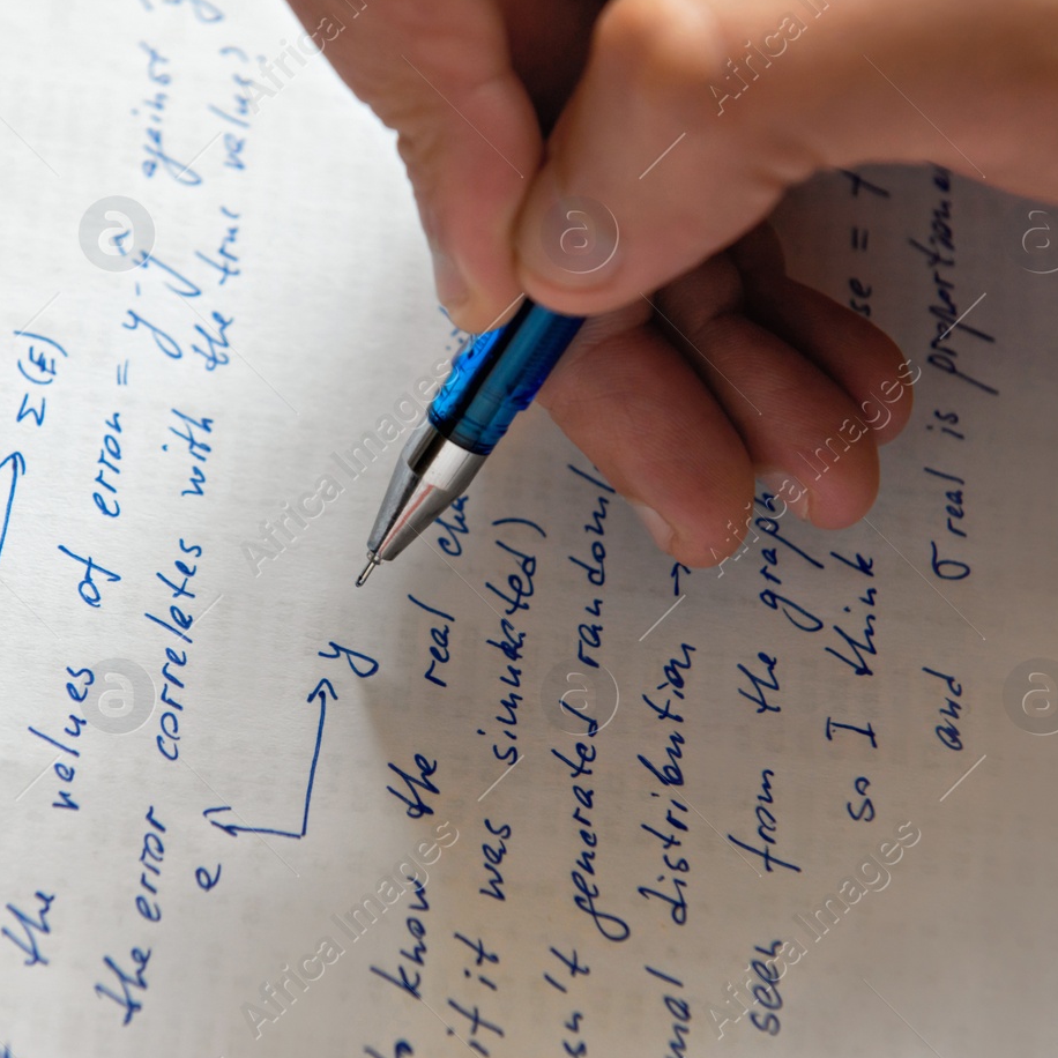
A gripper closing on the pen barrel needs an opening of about 0.010 meters.
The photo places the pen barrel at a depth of 0.175 meters.
